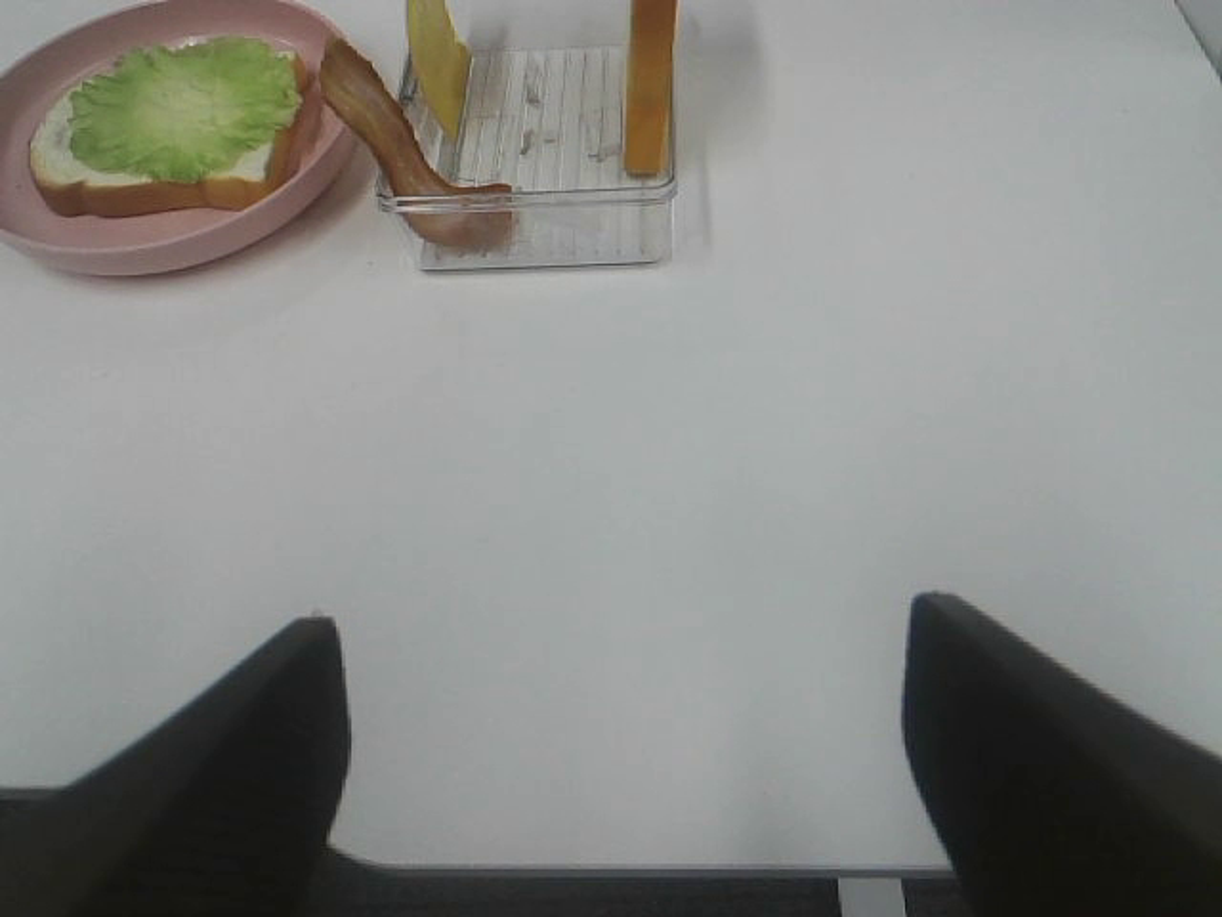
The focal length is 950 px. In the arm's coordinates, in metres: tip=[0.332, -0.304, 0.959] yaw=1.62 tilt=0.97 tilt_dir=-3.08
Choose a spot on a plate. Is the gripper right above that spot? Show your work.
Plate: at (155, 243)
Where the gripper would land: (603, 915)
Offset right in the image ≈ -0.200 m
Offset up in the image ≈ 0.269 m
Image right, in the arm's axes = (cos(yaw), sin(yaw)) = (cos(1.62), sin(1.62)) = (-0.049, 0.999)
Image up, in the arm's axes = (-sin(yaw), cos(yaw)) = (-0.999, -0.049)
Move = offset right × image right + offset up × image up = -0.200 × (-0.049, 0.999) + 0.269 × (-0.999, -0.049) = (-0.259, -0.213) m
Target = tip + move = (0.332, -0.304) + (-0.259, -0.213) = (0.073, -0.517) m
Length of the move = √((-0.259)² + (-0.213)²) = 0.335 m
Lined up (within 0.02 m)? 0.335 ≥ 0.02, so no
